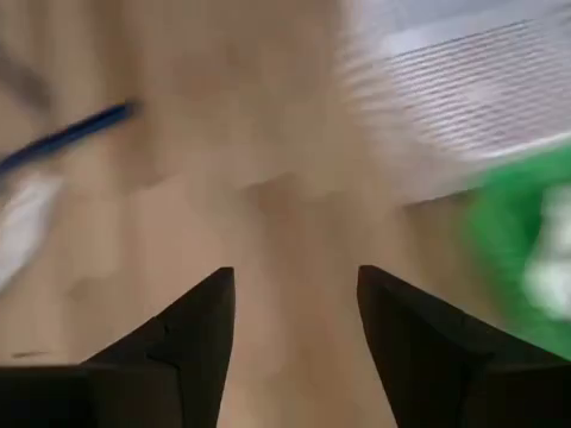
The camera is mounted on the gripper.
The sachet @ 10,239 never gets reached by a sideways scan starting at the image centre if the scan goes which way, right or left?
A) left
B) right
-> B) right
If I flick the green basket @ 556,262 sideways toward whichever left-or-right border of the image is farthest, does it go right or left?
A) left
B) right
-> A) left
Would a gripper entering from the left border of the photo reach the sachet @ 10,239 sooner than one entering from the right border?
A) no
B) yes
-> B) yes
